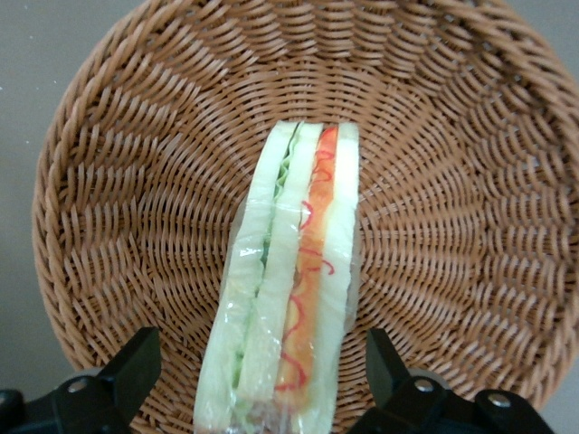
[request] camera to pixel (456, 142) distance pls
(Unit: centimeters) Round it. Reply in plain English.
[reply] The camera sees pixel (456, 142) at a depth of 21cm.
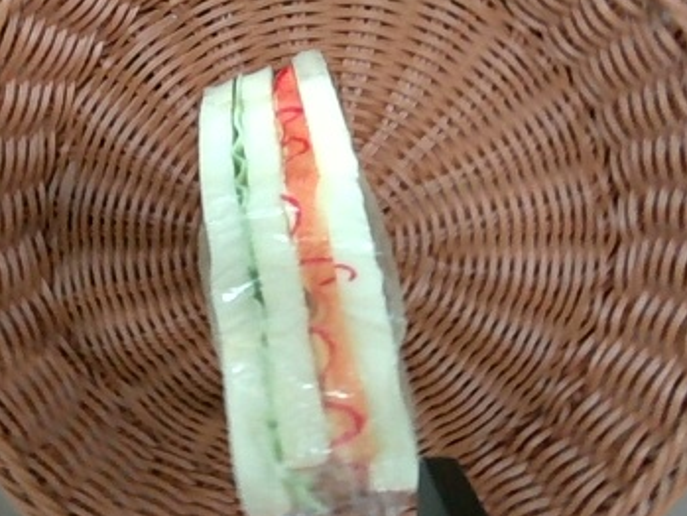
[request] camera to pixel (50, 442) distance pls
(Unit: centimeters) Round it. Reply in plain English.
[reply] The camera sees pixel (50, 442) at a depth of 28cm.
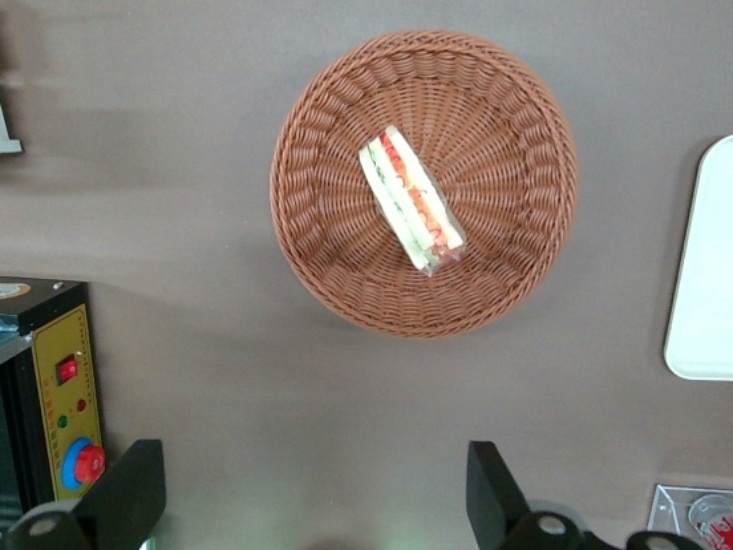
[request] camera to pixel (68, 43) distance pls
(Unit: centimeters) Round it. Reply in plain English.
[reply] The camera sees pixel (68, 43) at a depth of 53cm.
